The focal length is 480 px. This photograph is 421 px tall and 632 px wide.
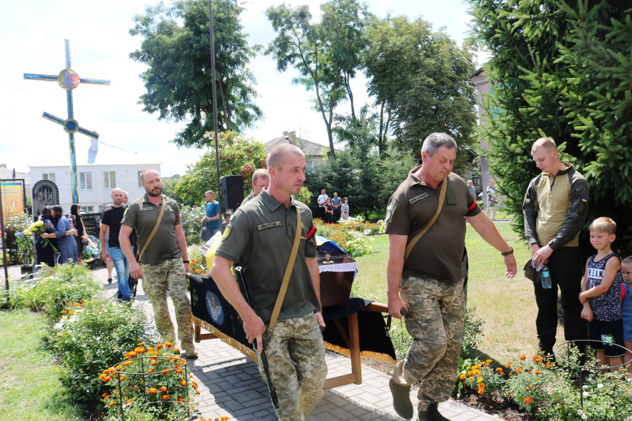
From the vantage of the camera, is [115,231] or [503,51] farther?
[115,231]

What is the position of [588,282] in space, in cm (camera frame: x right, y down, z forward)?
(246, 65, 429)

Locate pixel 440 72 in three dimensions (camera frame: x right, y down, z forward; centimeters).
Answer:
(996, -1106, 3816)

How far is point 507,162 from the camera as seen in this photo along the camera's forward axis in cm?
625

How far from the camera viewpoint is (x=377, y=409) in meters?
4.23

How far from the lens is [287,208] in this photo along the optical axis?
10.6 feet

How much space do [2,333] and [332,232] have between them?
9.16 meters

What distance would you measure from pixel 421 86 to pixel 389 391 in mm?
35369

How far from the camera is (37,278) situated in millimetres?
11906

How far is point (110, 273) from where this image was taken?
11.5 meters

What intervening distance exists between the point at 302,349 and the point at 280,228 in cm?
83

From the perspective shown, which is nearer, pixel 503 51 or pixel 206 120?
pixel 503 51

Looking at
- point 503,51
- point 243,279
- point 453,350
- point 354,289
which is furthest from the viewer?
point 354,289

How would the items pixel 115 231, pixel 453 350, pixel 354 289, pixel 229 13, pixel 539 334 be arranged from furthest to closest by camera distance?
pixel 229 13 > pixel 115 231 > pixel 354 289 > pixel 539 334 > pixel 453 350

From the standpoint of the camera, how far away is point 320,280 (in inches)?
174

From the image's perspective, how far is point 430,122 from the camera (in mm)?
37719

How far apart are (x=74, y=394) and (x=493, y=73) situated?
6.40 m

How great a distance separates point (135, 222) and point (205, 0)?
3215cm

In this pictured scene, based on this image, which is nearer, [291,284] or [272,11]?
[291,284]

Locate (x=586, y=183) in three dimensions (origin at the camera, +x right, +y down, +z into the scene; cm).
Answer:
(252, -25, 443)

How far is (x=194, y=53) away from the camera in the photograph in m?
32.8

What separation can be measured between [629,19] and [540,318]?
10.0 feet

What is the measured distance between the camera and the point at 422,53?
3981 cm
